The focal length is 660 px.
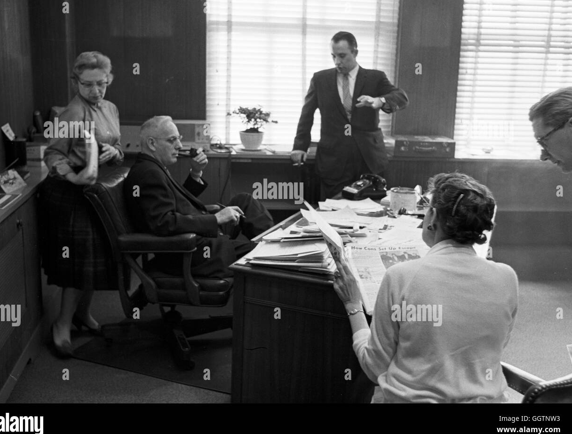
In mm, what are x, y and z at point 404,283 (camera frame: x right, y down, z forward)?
(318, 180, 1775)

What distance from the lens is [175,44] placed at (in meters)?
5.13

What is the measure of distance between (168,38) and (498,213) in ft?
9.98

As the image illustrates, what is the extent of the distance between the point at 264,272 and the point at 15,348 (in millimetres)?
1385

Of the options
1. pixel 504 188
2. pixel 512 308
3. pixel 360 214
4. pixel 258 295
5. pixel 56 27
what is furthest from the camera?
pixel 504 188

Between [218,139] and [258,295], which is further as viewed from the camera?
[218,139]

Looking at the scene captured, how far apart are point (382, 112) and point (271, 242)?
3.07m

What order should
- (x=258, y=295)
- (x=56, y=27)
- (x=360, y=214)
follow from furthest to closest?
(x=56, y=27)
(x=360, y=214)
(x=258, y=295)

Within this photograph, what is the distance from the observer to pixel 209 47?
528 centimetres

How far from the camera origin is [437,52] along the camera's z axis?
17.8ft

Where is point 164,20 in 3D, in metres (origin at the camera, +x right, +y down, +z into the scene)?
(-0.94, -1.53, 5.09)

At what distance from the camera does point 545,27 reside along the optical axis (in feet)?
18.7

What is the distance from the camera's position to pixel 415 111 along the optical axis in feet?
18.0

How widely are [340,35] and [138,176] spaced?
1888mm

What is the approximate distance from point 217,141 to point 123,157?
1.72m

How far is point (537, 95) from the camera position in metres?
5.83

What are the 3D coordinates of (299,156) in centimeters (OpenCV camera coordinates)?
(10, -43, 475)

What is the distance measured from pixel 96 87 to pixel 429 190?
2.14m

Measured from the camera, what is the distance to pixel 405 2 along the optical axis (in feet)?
17.4

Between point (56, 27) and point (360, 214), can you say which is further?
point (56, 27)

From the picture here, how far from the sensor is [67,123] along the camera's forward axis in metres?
3.35

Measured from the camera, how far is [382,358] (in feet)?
6.08
